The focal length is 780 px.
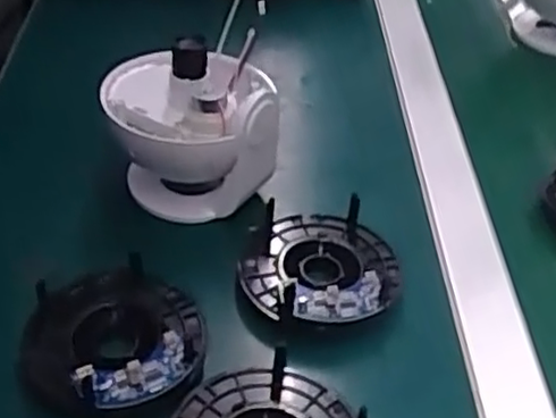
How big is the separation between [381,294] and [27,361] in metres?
0.209

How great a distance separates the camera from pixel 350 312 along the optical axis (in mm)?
461

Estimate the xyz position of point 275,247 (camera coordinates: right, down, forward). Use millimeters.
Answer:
(-2, 25, 510)

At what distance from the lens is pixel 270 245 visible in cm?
51.1

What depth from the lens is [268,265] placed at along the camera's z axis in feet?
1.630

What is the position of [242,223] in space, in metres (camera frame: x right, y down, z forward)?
(-0.025, 0.010, 0.545)

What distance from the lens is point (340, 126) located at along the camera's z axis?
62.7 centimetres

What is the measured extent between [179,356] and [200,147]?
13.6cm

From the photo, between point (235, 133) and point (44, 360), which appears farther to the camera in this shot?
point (235, 133)

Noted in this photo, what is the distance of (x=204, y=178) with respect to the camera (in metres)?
0.523

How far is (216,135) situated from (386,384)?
0.616ft

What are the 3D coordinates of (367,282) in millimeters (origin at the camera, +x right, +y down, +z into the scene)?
(54, 44, 476)

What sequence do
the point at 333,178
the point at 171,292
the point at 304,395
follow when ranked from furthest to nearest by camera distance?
the point at 333,178
the point at 171,292
the point at 304,395

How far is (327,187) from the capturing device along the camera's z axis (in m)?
0.620

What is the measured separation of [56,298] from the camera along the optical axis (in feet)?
1.508

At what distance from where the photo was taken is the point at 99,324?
0.452m

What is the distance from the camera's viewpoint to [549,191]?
0.597 m

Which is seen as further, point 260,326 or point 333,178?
point 333,178

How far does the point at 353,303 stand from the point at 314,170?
0.563 ft

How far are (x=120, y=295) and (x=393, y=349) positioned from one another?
0.173m

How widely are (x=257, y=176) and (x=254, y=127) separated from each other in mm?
46

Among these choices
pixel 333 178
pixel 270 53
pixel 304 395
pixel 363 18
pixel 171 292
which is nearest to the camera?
pixel 304 395

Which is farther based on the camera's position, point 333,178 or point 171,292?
point 333,178
